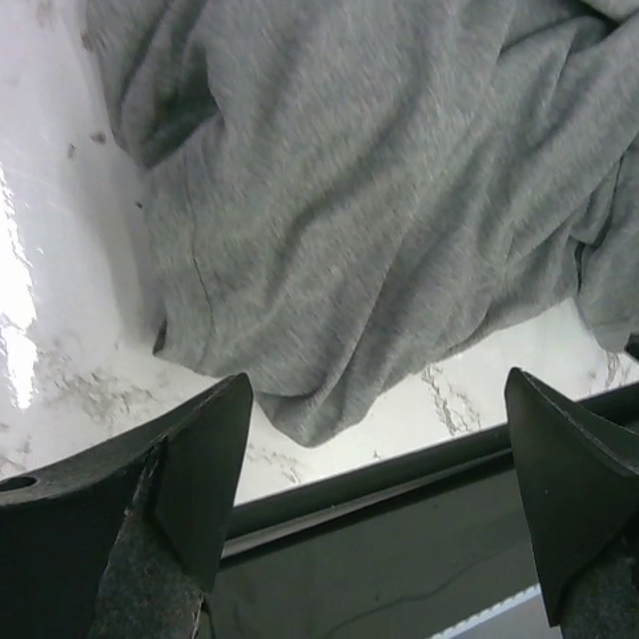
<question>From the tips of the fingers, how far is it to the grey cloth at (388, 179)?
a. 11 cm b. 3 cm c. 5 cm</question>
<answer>a. 11 cm</answer>
